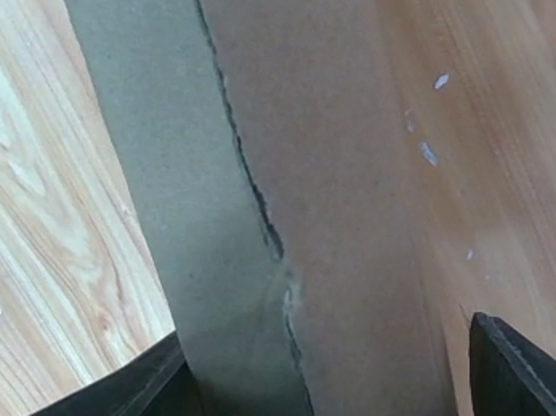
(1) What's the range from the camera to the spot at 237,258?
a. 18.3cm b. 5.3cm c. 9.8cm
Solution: c.
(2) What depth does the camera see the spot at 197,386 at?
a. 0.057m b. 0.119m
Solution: b.
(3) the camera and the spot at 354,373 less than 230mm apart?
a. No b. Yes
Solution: b.
